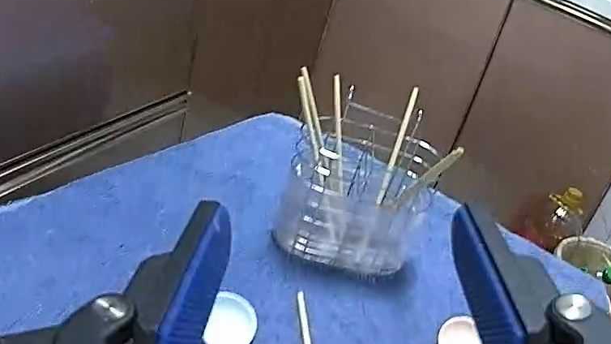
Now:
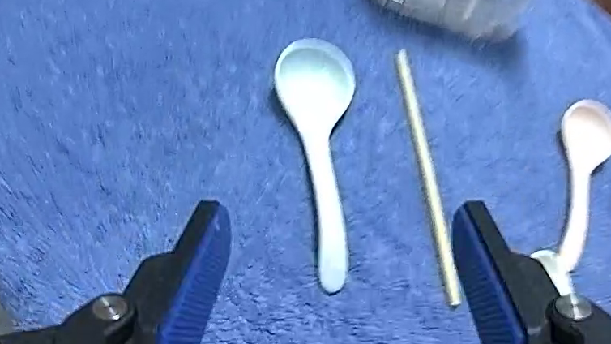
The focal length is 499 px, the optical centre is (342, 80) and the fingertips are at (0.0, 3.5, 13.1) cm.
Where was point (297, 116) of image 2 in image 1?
out of view
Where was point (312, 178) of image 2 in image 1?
out of view
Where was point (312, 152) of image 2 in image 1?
out of view
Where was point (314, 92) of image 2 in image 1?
[227, 329]
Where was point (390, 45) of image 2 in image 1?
[293, 287]
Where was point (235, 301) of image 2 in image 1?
out of view
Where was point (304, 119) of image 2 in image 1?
out of view
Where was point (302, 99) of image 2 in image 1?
[216, 335]
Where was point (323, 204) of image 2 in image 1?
out of view
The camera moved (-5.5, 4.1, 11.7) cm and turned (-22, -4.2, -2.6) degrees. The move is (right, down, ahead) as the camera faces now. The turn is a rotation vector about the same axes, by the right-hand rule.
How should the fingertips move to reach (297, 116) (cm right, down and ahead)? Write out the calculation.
Match in image 1: out of view, so can't triangulate
Depth ~ 28.7 cm
Right of the camera = (x - centre x) * depth / focal length = (297 - 342) * 28.7 / 499 = -2.6 cm
Down from the camera = (y - centre y) * depth / focal length = (116 - 80) * 28.7 / 499 = 2.1 cm
From the fingertips = (right, down, depth) - fingertips = (-2.6, 2.1, 28.7) - (0.0, 3.5, 13.1) = (-2.6, -1.4, 15.6) cm
Would the fingertips close on that exact spot? no
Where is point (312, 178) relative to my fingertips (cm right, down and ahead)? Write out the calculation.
Match in image 1: out of view, so can't triangulate
Depth ~ 26.5 cm
Right of the camera = (x - centre x) * depth / focal length = (312 - 342) * 26.5 / 499 = -1.6 cm
Down from the camera = (y - centre y) * depth / focal length = (178 - 80) * 26.5 / 499 = 5.2 cm
From the fingertips = (right, down, depth) - fingertips = (-1.6, 5.2, 26.5) - (0.0, 3.5, 13.1) = (-1.6, 1.7, 13.4) cm
Would the fingertips close on that exact spot? no
